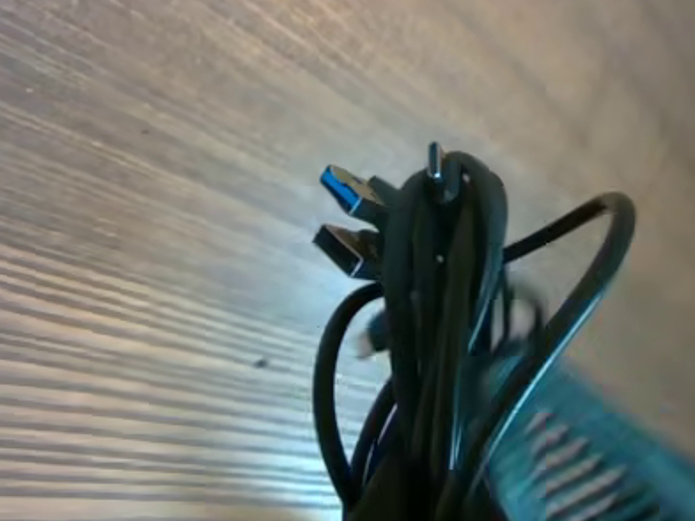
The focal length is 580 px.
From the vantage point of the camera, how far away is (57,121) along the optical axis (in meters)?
0.22

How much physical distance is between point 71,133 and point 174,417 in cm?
12.7

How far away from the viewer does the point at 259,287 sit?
0.28 meters

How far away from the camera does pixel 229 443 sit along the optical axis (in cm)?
28.8

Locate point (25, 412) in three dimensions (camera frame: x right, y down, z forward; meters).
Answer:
(-0.122, 0.058, 0.238)

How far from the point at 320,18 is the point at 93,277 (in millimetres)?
142

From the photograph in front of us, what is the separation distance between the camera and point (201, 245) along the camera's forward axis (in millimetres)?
256

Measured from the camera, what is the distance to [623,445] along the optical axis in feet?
0.40

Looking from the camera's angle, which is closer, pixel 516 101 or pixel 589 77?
pixel 516 101

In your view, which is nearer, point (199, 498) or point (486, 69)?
point (199, 498)

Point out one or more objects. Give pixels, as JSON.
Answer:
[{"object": "cords", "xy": [437, 286]}]

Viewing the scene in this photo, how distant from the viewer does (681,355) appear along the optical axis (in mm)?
533

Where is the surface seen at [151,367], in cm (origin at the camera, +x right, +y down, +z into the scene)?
(-8.2, 4.6, 25.8)

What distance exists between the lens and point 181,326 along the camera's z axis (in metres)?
0.26

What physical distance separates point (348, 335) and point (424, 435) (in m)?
0.23

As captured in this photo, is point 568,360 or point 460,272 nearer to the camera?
point 460,272

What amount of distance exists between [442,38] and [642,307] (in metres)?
0.31

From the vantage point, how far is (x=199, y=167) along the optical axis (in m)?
0.25
